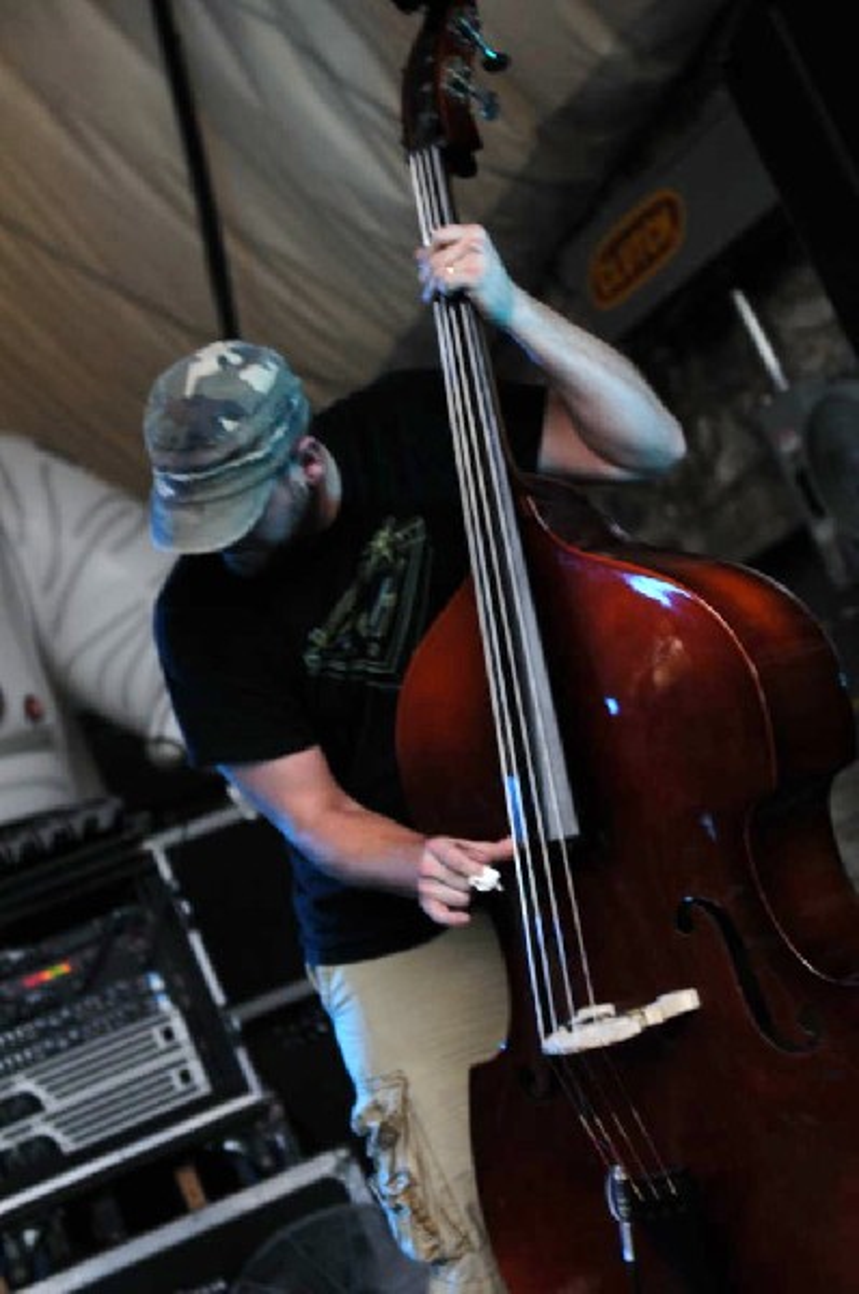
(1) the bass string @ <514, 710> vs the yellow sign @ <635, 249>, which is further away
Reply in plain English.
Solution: Between the bass string @ <514, 710> and the yellow sign @ <635, 249>, the one lying at greater depth is the yellow sign.
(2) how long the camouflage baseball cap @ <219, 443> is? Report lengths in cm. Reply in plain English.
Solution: The physical length of the camouflage baseball cap @ <219, 443> comes to roughly 25 cm.
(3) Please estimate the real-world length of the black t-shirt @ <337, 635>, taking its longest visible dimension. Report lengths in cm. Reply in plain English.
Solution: End to end, the black t-shirt @ <337, 635> spans about 70 cm.
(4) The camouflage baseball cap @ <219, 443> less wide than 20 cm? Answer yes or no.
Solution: yes
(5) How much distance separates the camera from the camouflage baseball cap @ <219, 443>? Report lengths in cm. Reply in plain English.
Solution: The camouflage baseball cap @ <219, 443> lies at roughly 288 cm from the camera.
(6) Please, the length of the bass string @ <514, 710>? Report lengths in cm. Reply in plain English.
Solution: The true length of the bass string @ <514, 710>, not its pixel size, is 114 cm.
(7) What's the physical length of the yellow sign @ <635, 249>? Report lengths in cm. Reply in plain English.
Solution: Taking its longest dimension, the yellow sign @ <635, 249> measures about 25 cm.
